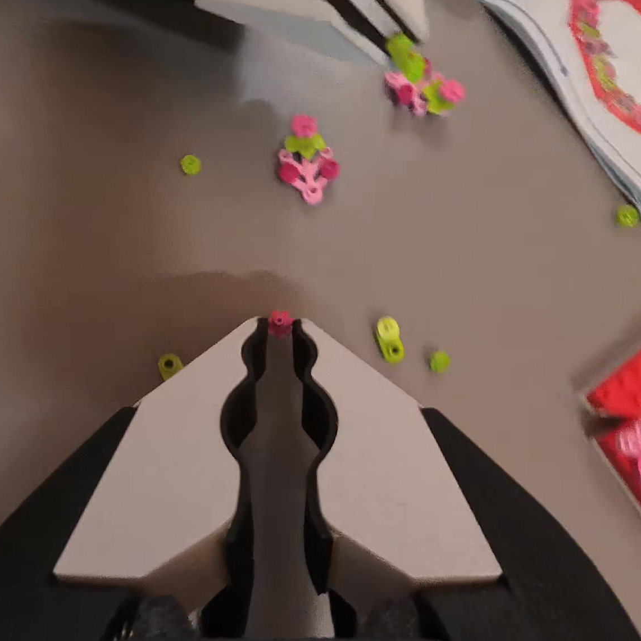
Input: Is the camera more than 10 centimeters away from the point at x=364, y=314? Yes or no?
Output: yes
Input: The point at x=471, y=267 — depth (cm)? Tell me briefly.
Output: Looks like 18.9 centimeters.
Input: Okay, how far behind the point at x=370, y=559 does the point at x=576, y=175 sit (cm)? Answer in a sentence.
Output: The gap is 14.6 centimeters.
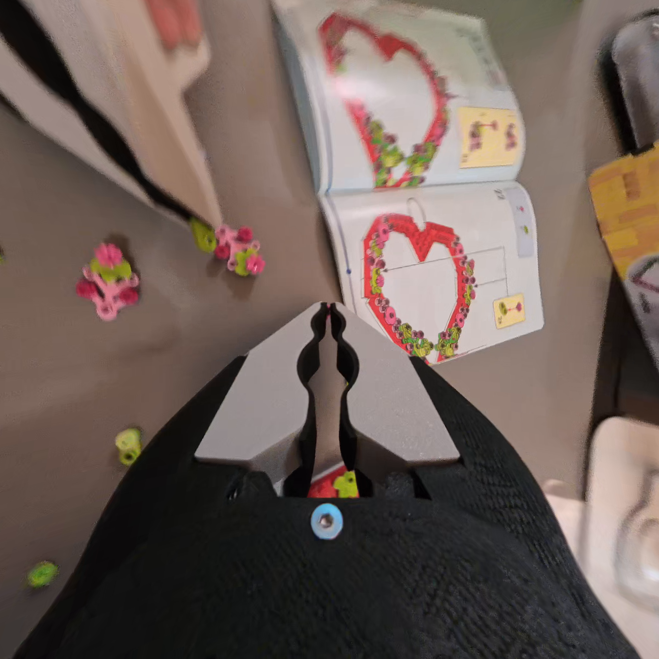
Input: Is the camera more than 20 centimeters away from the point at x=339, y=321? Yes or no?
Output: no
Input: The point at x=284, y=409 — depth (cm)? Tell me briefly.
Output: Looks like 7.7 centimeters.
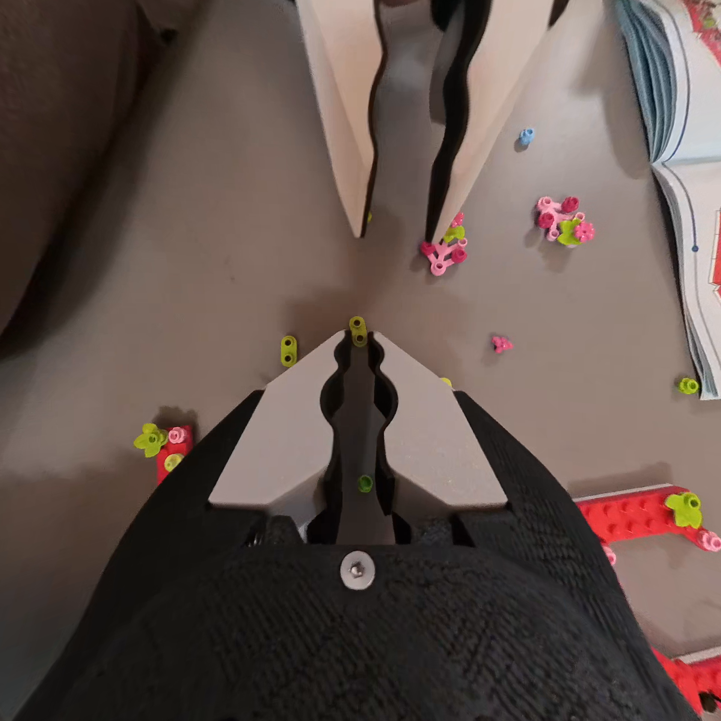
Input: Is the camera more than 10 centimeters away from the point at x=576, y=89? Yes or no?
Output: yes
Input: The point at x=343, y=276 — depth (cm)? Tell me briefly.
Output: Looks like 16.1 centimeters.
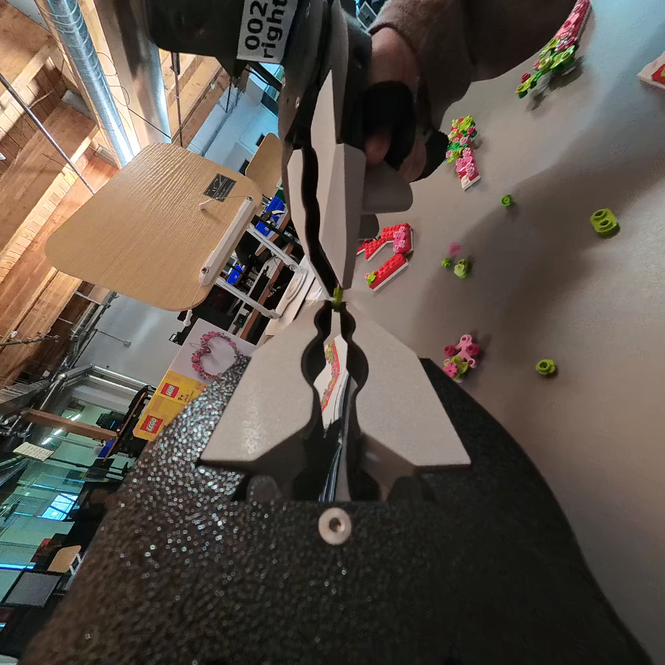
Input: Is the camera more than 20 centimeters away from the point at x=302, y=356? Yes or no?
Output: no
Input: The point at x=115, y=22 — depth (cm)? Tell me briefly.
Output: Looks like 258.0 centimeters.
